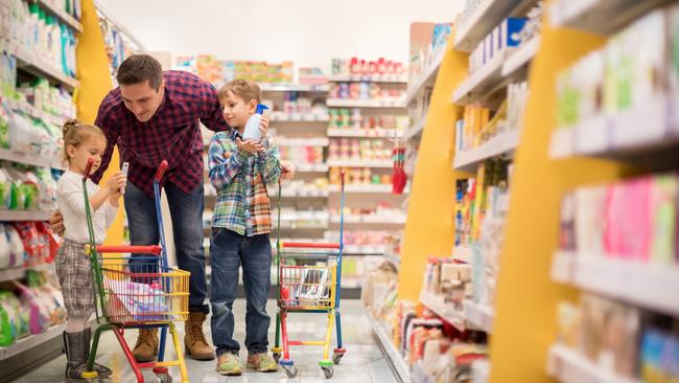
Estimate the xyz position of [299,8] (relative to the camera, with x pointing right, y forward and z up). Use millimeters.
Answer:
(-495, 8586, 2243)

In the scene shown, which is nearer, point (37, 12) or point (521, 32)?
point (521, 32)

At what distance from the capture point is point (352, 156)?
8070 millimetres

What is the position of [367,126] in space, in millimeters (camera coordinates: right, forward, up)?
(320, 8078, 756)

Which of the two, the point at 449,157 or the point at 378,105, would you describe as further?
the point at 378,105

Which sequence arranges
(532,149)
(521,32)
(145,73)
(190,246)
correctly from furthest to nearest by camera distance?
(190,246) > (145,73) > (521,32) > (532,149)

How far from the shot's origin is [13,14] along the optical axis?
11.7 feet

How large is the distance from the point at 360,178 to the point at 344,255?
914mm

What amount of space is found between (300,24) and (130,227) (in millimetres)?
5404

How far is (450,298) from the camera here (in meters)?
2.49

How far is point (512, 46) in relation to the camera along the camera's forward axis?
7.48 ft

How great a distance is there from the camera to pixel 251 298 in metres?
3.53

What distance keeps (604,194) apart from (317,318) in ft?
15.6

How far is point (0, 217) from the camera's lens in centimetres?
333

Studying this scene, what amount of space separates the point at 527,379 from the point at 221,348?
7.21 ft

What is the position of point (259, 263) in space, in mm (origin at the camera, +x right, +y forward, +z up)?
(-403, 3520, -361)

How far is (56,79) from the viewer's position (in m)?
4.40

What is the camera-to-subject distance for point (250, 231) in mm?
3410

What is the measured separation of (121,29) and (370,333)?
3.10m

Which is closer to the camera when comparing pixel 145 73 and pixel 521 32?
pixel 521 32

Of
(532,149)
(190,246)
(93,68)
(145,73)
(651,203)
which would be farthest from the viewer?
(93,68)

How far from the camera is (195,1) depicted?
8.53 meters

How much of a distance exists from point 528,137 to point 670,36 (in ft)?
1.50
